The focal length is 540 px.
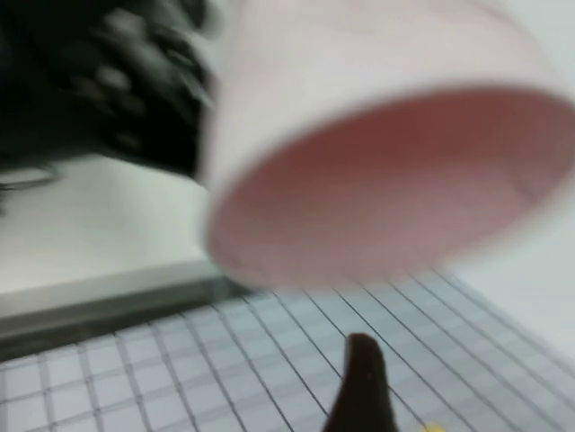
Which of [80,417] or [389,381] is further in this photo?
[80,417]

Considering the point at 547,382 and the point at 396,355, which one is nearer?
the point at 396,355

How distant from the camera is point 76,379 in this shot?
54.8 cm

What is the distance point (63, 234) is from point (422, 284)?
0.520m

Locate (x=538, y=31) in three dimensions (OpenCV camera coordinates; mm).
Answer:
(265, -195, 561)

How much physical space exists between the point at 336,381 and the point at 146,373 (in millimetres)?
194

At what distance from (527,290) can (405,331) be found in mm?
148

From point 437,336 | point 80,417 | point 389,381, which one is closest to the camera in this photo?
point 389,381

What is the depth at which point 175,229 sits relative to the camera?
0.837 metres

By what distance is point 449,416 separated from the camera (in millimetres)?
526

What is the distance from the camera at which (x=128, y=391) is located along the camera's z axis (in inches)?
21.11

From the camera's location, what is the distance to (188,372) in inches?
22.14

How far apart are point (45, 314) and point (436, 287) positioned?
0.493 meters

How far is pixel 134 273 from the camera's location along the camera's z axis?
74.1cm

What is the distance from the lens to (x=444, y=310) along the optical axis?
0.674m

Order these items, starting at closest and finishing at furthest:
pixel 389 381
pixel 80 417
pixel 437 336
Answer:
1. pixel 389 381
2. pixel 80 417
3. pixel 437 336

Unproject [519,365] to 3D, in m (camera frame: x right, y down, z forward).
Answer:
(0.260, 0.156, 0.594)

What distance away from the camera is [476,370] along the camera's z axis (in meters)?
0.584

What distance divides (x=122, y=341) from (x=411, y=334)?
32.6 centimetres

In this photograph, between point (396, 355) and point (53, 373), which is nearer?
point (396, 355)

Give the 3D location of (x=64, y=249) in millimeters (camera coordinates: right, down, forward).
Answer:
(-306, 39, 775)

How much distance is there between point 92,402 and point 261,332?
0.192m

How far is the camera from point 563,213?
0.573 metres
